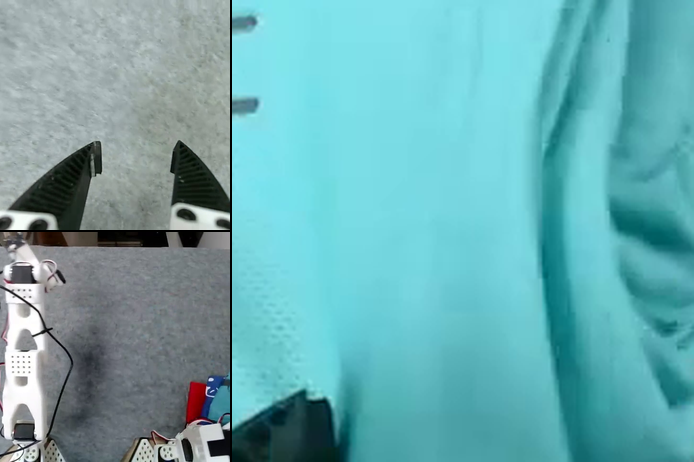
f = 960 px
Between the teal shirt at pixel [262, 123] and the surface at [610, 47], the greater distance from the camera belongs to the teal shirt at pixel [262, 123].
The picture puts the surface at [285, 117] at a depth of 14.9 cm.
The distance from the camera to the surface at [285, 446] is 11.8 cm.
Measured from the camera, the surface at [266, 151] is 14.8 cm away.
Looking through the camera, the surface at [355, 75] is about 14.2 cm away.
